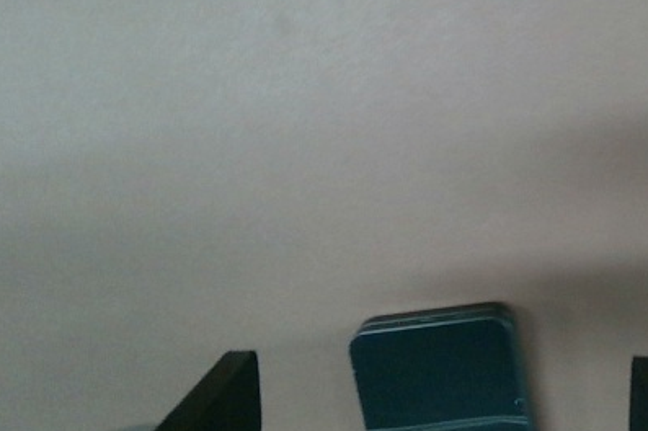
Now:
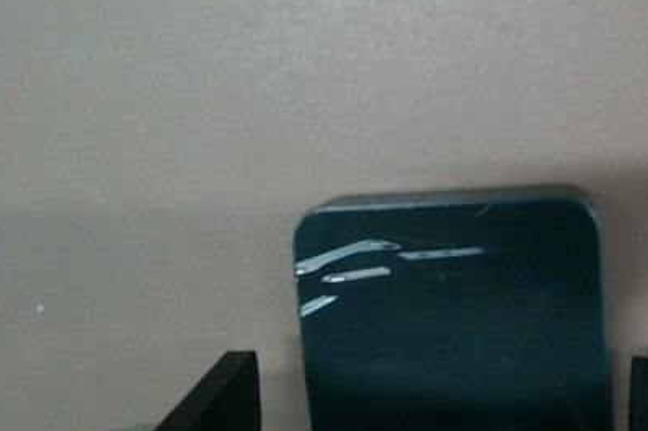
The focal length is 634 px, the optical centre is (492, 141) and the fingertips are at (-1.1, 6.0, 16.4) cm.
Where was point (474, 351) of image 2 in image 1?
[454, 397]
